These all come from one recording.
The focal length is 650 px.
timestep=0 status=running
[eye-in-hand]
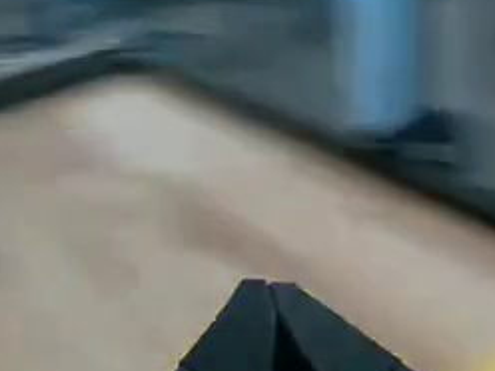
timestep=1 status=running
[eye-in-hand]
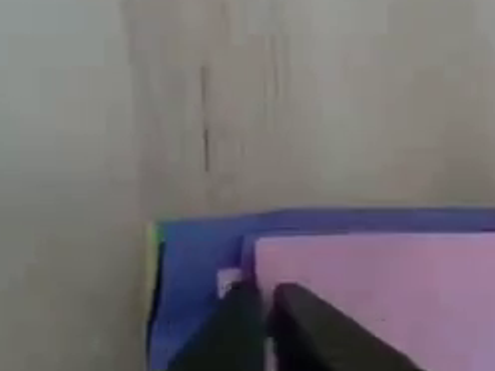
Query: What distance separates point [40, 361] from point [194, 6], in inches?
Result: About 2.8 inches.
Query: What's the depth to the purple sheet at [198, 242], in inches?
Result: About 4.5 inches.
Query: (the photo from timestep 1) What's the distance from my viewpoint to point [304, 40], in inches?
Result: About 5.2 inches.
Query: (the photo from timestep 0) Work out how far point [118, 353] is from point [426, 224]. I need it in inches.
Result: About 7.9 inches.
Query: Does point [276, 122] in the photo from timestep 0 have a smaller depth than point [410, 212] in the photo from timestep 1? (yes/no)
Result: No.
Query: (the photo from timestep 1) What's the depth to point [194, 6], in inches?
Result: About 4.9 inches.
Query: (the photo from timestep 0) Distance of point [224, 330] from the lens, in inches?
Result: About 3.3 inches.
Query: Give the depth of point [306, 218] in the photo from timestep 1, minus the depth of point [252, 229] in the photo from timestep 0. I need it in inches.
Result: -11.6 inches.
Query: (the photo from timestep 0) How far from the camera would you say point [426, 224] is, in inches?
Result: About 16.0 inches.
